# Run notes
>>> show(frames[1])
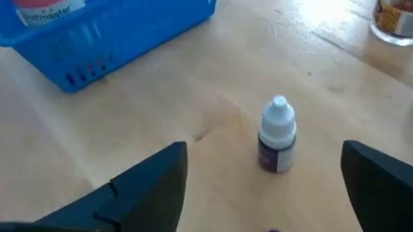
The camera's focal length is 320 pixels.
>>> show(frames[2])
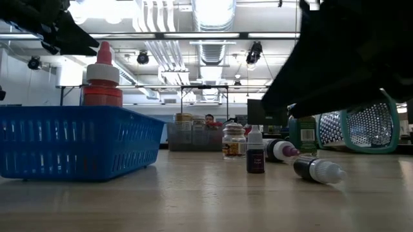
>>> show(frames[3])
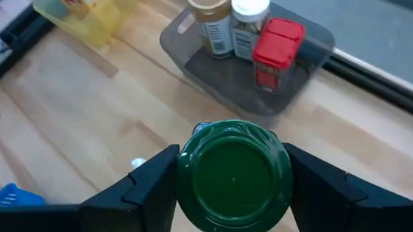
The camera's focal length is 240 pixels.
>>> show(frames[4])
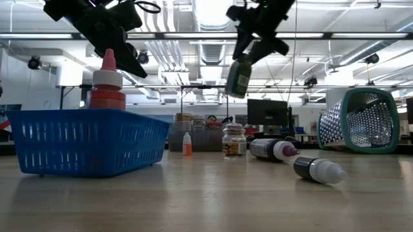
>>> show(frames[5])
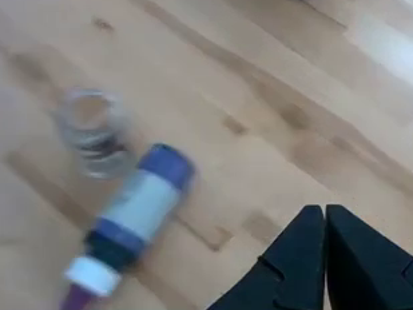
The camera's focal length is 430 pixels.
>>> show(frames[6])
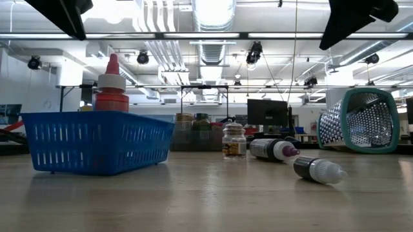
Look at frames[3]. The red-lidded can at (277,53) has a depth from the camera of twenty-eight centimetres.
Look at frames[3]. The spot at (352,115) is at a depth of thirty-two centimetres.
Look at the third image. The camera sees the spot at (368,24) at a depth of one hundred eighteen centimetres.
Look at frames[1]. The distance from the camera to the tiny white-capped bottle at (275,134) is fourteen centimetres.
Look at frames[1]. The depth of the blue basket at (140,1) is twenty centimetres.
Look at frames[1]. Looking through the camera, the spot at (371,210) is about eight centimetres away.
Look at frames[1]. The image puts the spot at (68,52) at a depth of nineteen centimetres.
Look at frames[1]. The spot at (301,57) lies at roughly twenty-two centimetres from the camera.
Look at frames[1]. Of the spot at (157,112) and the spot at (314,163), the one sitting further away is the spot at (157,112).
